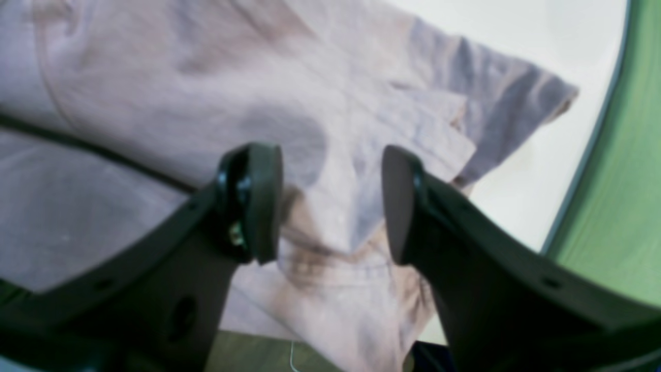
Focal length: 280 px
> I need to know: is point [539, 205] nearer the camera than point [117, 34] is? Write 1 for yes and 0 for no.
0
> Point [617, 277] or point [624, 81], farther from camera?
point [617, 277]
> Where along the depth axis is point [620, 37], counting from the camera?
about 7.7 in
